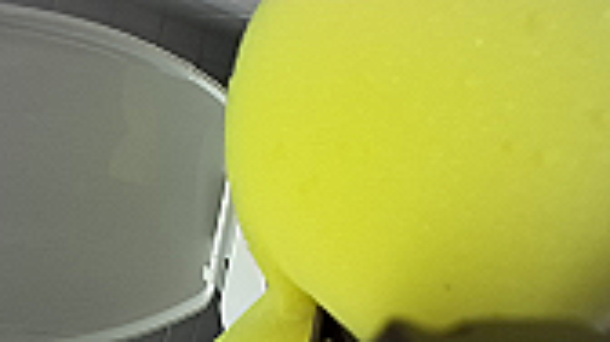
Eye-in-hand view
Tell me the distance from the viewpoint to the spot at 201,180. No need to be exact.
Approx. 16 inches
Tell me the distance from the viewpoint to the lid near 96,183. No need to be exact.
Approx. 14 inches
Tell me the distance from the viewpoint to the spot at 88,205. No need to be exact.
Approx. 14 inches
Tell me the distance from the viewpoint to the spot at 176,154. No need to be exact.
Approx. 15 inches
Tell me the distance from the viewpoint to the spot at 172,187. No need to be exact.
Approx. 16 inches
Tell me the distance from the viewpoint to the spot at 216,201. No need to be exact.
Approx. 17 inches
